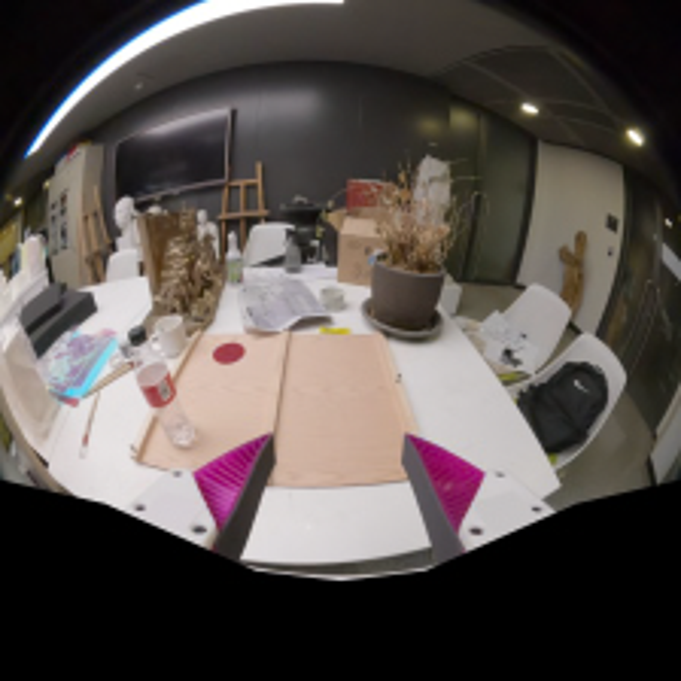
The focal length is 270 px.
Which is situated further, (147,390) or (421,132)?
(421,132)

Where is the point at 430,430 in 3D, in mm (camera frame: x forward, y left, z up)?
(494, -178, -184)

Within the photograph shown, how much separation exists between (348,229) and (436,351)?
59.8cm

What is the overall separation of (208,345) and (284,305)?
0.980 feet

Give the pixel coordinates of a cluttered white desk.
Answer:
[457, 381]

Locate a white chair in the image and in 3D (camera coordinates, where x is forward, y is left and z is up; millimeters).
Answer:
(536,326), at (1178, -1077, 68)

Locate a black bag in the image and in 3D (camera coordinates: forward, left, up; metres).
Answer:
(563, 405), at (0.716, -0.853, -0.257)

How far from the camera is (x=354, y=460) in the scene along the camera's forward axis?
432 mm

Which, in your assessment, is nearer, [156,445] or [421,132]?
[156,445]

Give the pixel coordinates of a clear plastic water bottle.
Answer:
(162,396)

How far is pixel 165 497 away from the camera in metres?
0.068

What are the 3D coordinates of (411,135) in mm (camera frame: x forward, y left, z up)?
(2079, -729, 2129)

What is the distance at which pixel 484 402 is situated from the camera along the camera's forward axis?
0.557 meters

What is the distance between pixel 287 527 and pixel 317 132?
283.3 centimetres

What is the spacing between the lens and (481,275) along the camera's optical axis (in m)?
3.322

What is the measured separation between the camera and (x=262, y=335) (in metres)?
0.739

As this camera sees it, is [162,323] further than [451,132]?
No

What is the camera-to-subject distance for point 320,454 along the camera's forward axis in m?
0.439

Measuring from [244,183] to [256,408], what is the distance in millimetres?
2391

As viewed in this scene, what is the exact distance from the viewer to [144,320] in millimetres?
725

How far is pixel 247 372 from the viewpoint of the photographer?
60.8 cm
